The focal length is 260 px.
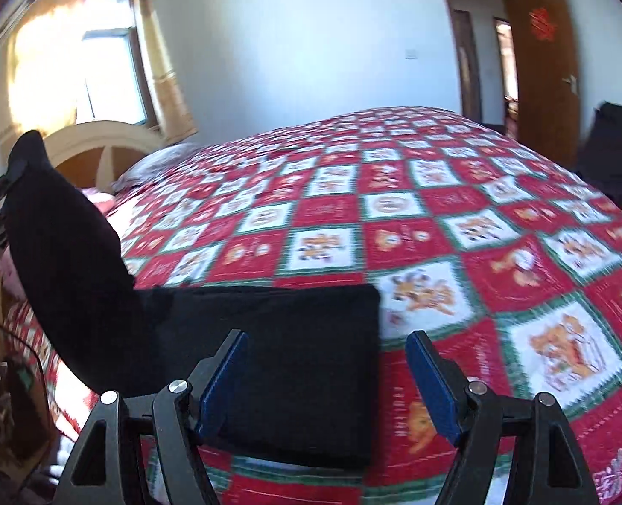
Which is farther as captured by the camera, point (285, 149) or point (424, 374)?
point (285, 149)

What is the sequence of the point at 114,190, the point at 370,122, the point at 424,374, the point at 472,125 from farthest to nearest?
the point at 114,190, the point at 370,122, the point at 472,125, the point at 424,374

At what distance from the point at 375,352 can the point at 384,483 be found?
90mm

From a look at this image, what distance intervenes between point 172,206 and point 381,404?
2.193ft

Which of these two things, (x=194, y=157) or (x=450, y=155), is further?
(x=194, y=157)

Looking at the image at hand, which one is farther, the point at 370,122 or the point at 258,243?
the point at 370,122

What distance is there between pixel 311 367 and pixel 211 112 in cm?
264.4

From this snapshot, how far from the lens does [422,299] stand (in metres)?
0.203

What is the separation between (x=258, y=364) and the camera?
7.11 inches

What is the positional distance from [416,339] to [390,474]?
84mm

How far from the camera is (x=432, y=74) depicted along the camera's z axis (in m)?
1.748

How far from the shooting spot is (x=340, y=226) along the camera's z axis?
0.337 m

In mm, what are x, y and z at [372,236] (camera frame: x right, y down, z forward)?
(73, -20, 305)

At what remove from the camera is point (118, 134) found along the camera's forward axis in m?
1.205

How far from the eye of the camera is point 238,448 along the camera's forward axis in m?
0.135

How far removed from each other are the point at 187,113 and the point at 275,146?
133.2 centimetres

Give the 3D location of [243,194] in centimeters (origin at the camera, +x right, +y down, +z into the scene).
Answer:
(-14.7, -12.6, 54.8)

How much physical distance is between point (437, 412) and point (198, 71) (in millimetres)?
2796

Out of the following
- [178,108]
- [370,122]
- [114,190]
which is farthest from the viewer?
[178,108]

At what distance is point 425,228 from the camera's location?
0.293 m

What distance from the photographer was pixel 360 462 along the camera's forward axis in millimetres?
110

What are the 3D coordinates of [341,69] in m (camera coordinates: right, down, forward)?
(0.240, -1.592, 1.856)

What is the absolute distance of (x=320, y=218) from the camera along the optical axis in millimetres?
366
